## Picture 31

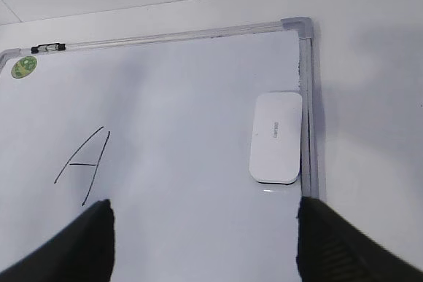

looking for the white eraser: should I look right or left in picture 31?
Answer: right
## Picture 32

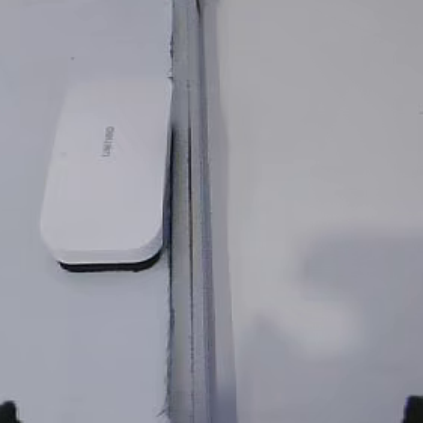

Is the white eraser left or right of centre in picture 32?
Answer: left
